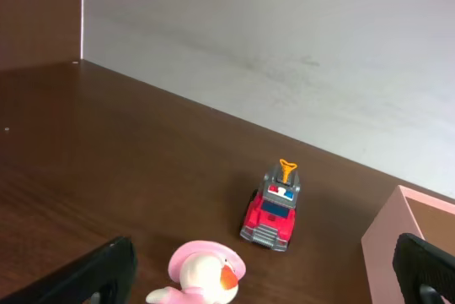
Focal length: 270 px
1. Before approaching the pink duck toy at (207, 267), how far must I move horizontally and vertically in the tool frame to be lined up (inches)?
left by 1.9, then down by 4.3
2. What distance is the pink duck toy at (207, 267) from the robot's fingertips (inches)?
5.8
